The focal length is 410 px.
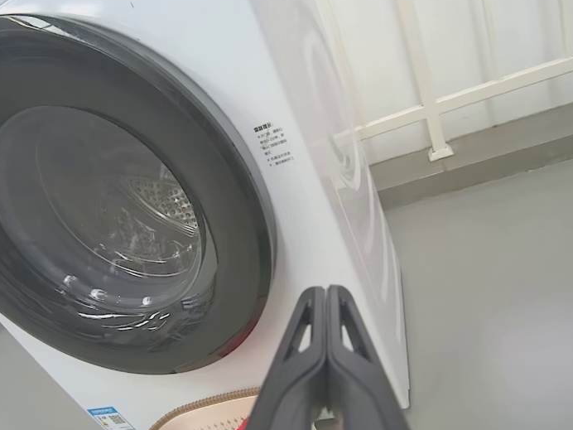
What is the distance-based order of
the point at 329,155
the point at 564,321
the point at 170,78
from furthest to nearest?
the point at 564,321, the point at 329,155, the point at 170,78

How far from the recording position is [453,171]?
46.83 inches

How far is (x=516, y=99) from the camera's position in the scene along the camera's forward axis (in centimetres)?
125.5

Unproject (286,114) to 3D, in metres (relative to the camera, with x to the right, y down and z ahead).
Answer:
(0.000, -0.104, 0.429)

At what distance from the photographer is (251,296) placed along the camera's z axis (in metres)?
0.491

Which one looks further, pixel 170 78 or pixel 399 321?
pixel 399 321

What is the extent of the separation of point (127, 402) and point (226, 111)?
0.567 m

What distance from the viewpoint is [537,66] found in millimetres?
1113

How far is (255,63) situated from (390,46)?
0.921 m

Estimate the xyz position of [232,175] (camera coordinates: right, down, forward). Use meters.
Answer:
(-0.057, -0.040, 0.423)

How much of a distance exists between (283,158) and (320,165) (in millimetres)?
49

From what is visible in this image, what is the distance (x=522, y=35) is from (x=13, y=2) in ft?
4.008

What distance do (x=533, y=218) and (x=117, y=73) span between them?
0.930m

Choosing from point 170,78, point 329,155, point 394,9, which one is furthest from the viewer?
point 394,9

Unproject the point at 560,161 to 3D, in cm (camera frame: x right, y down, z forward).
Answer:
(77.3, -15.1, 110.6)

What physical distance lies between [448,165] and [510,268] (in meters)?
0.479

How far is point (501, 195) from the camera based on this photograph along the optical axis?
1.071 m

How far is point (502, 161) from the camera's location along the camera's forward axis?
1.172 metres

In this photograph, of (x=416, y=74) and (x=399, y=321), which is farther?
(x=416, y=74)

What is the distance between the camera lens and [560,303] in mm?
675

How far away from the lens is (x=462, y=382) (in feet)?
2.034

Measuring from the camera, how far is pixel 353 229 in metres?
0.544
